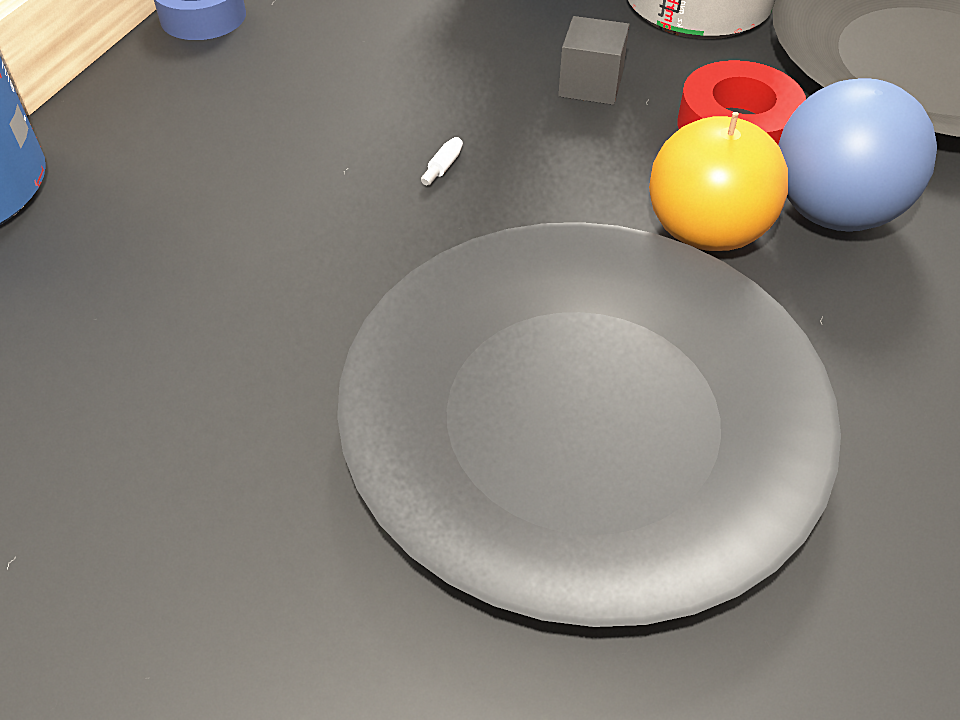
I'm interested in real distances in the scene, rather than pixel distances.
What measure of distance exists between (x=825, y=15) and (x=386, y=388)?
1.180ft

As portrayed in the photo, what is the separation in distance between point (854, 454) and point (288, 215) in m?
0.271

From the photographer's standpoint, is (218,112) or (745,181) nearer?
(745,181)

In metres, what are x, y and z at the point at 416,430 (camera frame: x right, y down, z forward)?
(-0.024, 0.027, 0.358)

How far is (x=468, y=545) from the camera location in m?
0.323

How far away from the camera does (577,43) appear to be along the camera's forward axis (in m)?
0.486

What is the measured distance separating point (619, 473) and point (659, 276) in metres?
0.097

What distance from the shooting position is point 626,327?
1.306ft

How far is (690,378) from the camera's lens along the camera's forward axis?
381 millimetres

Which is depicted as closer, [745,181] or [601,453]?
[601,453]

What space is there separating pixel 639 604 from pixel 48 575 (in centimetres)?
20.4

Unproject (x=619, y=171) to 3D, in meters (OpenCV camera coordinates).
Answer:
(0.069, -0.093, 0.469)

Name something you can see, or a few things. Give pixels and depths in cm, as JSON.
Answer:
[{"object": "plug", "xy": [442, 160], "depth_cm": 46.1}, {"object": "ball", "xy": [857, 154], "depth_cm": 39.3}]

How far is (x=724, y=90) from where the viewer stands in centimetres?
49.2

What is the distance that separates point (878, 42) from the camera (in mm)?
534

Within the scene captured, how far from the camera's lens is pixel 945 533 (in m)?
0.341

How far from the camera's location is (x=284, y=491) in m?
0.352

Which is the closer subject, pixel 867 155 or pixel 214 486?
pixel 214 486
